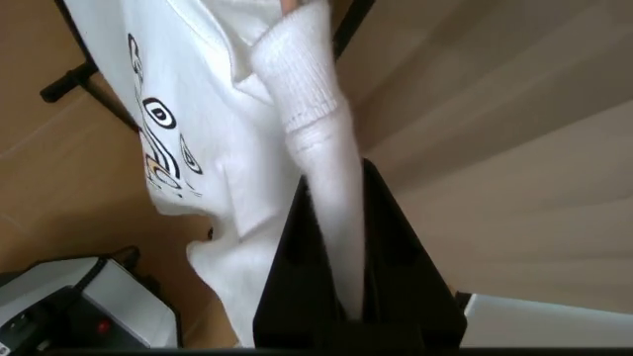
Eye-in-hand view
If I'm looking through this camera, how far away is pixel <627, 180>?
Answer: 543 mm
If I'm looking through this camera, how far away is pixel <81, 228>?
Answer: 964 mm
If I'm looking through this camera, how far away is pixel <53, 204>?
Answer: 951 mm
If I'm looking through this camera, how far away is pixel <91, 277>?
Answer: 753 mm
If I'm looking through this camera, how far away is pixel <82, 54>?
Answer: 1076 mm
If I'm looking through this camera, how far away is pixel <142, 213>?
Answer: 1038 mm
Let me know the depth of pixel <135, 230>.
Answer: 1018 mm
